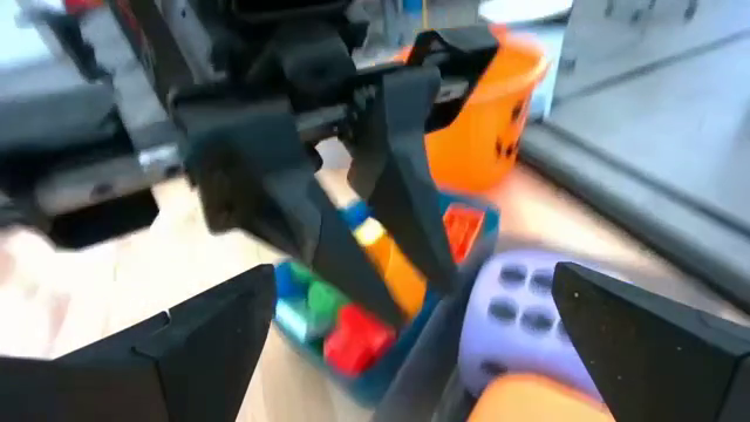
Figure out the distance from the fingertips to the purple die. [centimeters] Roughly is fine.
14 cm
